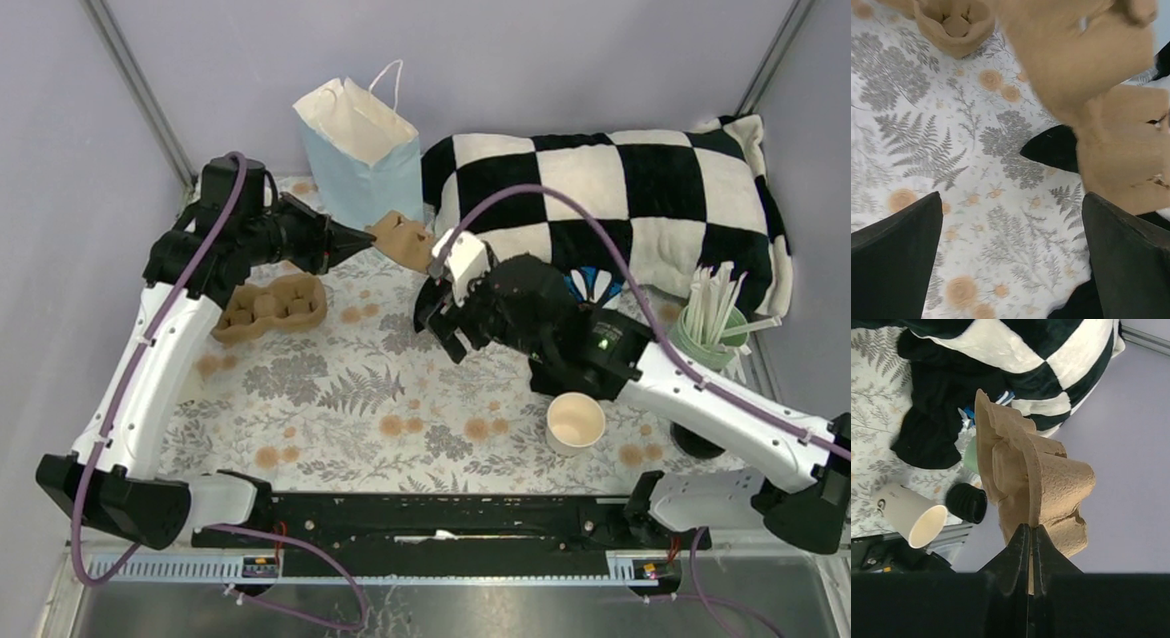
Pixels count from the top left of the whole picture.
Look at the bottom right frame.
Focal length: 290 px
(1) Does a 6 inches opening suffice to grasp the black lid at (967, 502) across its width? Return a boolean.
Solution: True
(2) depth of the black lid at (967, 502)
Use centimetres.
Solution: Approximately 71.8 centimetres
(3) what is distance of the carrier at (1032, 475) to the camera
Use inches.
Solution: Approximately 5.6 inches
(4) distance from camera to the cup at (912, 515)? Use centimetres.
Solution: Approximately 47.3 centimetres
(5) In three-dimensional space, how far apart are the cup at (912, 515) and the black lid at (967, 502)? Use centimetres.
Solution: Approximately 24.7 centimetres
